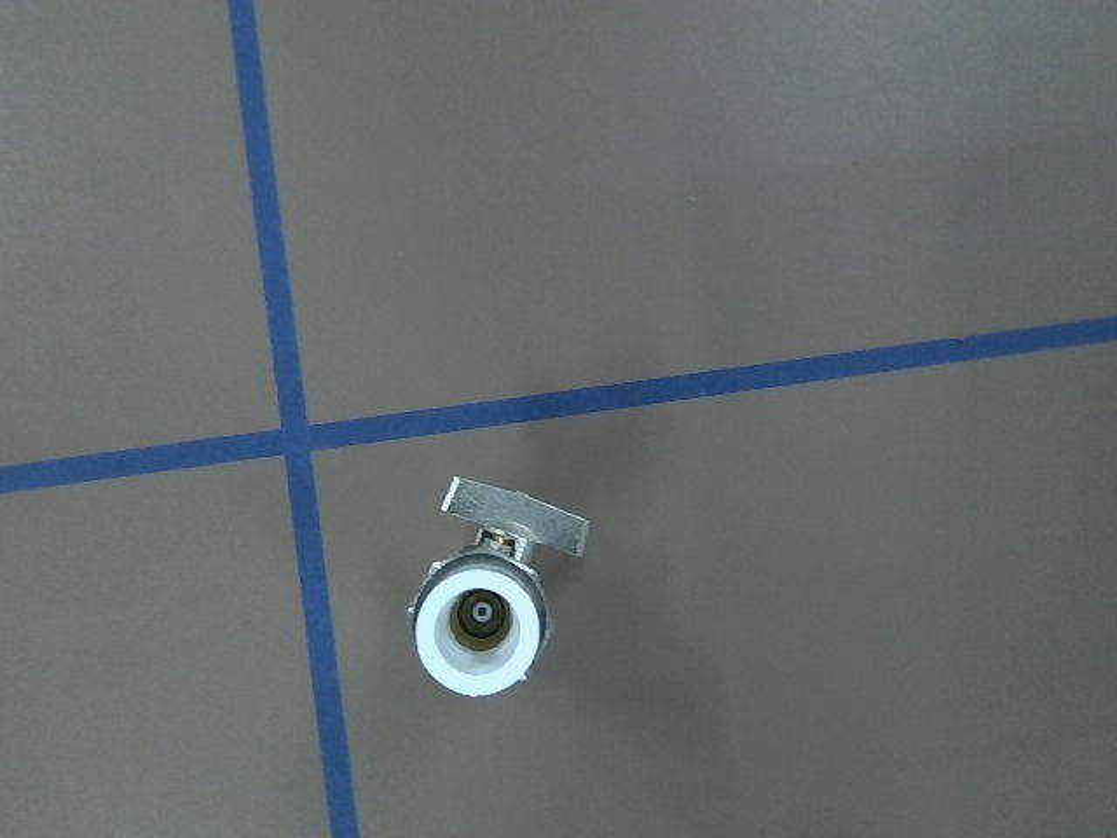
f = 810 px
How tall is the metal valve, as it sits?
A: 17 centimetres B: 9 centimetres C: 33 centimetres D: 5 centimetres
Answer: B
